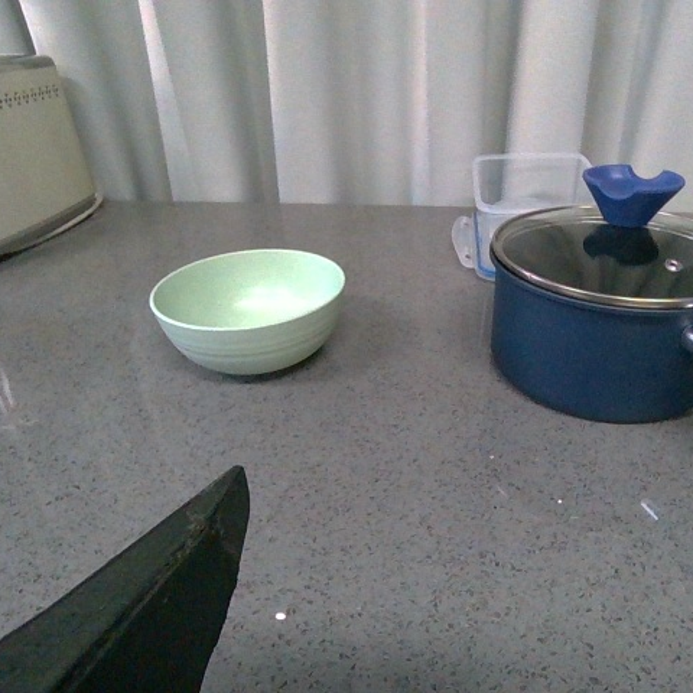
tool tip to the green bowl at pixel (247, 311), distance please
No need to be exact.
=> Approximately 40 cm.
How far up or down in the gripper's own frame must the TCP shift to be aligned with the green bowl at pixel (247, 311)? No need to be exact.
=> 13 cm down.
